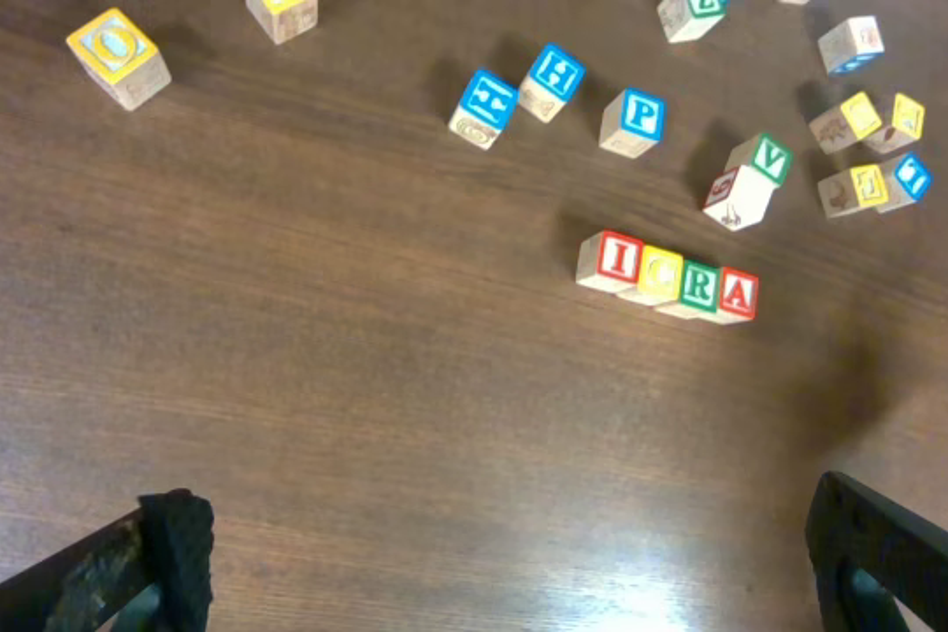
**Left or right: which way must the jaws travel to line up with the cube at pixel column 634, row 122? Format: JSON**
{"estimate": "right"}

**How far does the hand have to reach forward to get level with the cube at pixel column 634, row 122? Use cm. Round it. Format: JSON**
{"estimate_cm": 32}

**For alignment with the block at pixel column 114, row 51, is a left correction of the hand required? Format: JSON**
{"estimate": true}

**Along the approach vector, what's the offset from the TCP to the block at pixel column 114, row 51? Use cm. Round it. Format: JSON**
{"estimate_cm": 24}

